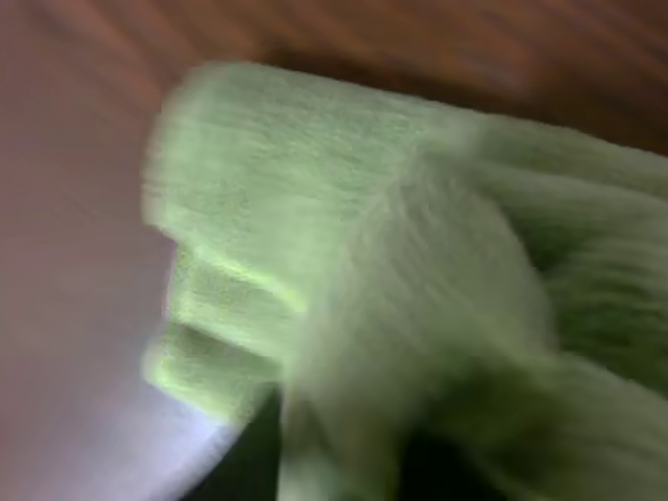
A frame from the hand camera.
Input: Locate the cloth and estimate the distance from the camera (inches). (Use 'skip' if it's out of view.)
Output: (x=313, y=237), 5.0 in
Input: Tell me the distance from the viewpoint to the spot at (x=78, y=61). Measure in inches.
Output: 6.2 in
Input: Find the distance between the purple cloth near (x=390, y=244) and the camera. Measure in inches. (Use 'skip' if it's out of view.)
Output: skip
